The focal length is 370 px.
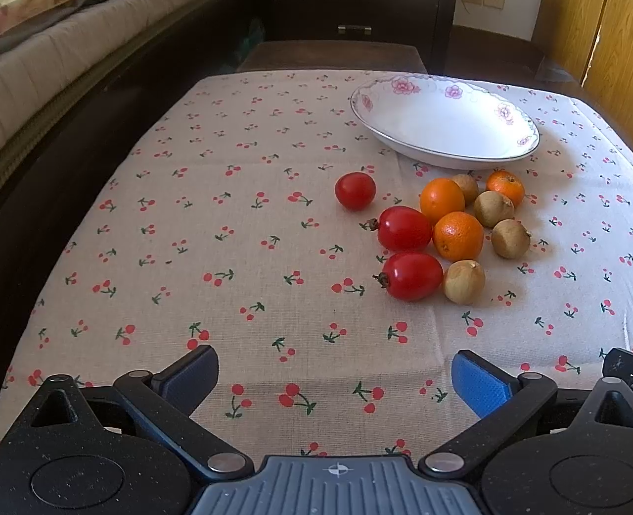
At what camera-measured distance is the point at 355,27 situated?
2.892ft

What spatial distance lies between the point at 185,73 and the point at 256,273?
1.494ft

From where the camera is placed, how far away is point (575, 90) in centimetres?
88.7

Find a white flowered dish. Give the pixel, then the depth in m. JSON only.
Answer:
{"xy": [443, 126], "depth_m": 0.345}

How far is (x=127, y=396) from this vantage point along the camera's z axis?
0.262ft

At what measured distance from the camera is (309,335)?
201 millimetres

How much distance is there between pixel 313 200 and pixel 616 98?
99.8 cm

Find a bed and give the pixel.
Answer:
(18, 57)

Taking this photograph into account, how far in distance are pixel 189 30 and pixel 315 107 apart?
314 millimetres

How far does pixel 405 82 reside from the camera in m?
0.37

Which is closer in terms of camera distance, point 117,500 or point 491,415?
point 117,500

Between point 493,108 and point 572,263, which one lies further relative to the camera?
point 493,108

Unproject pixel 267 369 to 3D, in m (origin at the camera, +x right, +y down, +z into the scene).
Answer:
(-0.026, 0.058, 0.187)

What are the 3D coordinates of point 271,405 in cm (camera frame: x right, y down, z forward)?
(-2.3, 7.3, 17.4)

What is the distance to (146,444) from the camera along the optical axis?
0.06 meters

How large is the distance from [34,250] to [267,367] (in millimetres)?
220

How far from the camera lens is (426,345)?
19.4cm

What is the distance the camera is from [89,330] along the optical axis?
7.74 inches

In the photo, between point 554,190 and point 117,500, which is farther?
point 554,190
